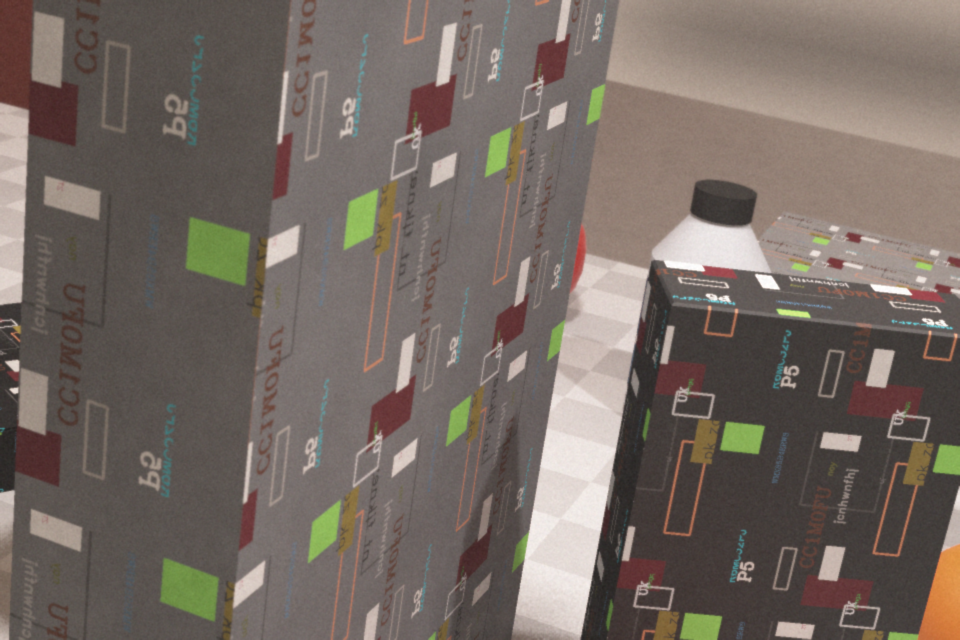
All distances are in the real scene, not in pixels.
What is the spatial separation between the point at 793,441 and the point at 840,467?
0.055 feet

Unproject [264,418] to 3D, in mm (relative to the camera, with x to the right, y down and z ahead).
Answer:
(-47, 21, 347)

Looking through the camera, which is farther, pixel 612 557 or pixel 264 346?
pixel 612 557

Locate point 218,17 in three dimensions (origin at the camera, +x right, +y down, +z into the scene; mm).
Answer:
(-52, -60, 317)

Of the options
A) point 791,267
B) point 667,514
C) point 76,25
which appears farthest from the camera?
point 791,267

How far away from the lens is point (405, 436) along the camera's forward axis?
1.409 ft

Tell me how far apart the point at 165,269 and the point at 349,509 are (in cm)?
9.5

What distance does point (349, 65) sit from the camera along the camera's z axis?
0.340 meters

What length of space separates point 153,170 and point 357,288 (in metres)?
0.062

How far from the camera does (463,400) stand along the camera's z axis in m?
0.465

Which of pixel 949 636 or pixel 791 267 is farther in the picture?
pixel 791 267

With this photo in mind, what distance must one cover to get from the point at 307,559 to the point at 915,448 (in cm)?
18.2

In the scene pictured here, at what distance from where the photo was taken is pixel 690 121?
4940 millimetres

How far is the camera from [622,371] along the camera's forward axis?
2.807 ft

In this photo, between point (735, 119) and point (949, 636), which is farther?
point (735, 119)

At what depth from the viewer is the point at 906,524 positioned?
467 millimetres

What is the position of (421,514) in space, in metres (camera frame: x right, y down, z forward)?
(-0.017, 0.056, 0.458)

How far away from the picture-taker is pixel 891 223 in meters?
4.168

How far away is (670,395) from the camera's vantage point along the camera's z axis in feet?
1.470

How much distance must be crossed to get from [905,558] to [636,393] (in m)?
0.093

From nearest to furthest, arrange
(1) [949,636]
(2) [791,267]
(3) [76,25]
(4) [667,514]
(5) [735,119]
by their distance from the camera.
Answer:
(3) [76,25]
(4) [667,514]
(1) [949,636]
(2) [791,267]
(5) [735,119]

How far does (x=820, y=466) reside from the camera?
459mm

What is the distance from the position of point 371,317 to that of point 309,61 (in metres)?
0.083
